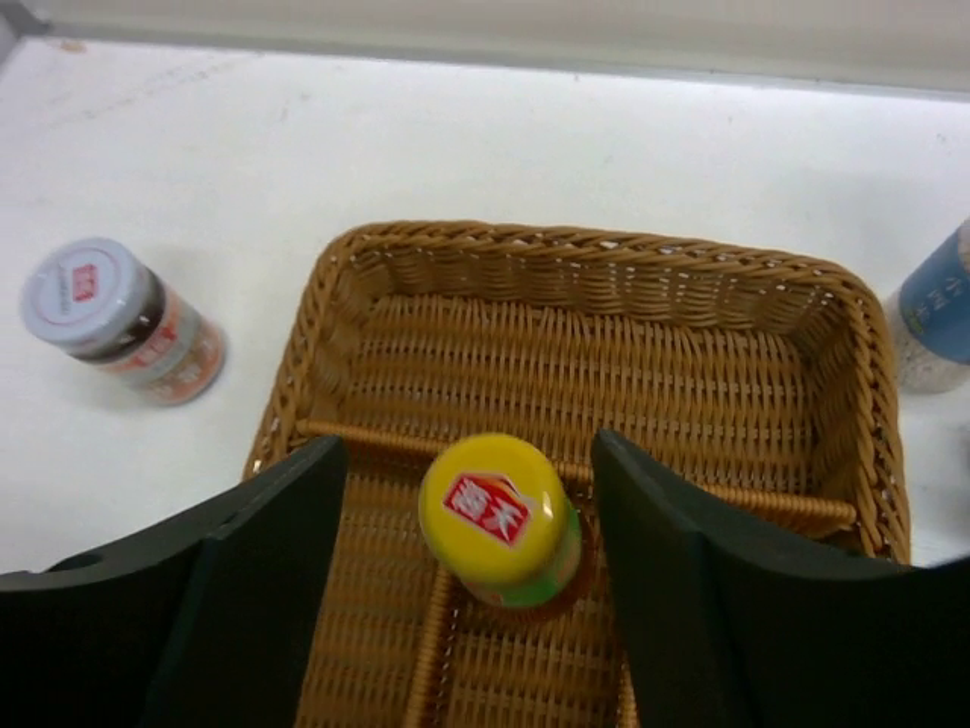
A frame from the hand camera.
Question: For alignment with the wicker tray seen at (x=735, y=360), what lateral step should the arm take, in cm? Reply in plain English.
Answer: To be in line with the wicker tray seen at (x=735, y=360), the fingertips should slide 14.5 cm right.

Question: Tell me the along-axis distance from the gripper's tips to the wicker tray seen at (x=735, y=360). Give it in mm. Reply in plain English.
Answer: In the pointing direction, the distance still to close between the jaws and the wicker tray seen at (x=735, y=360) is 137 mm.

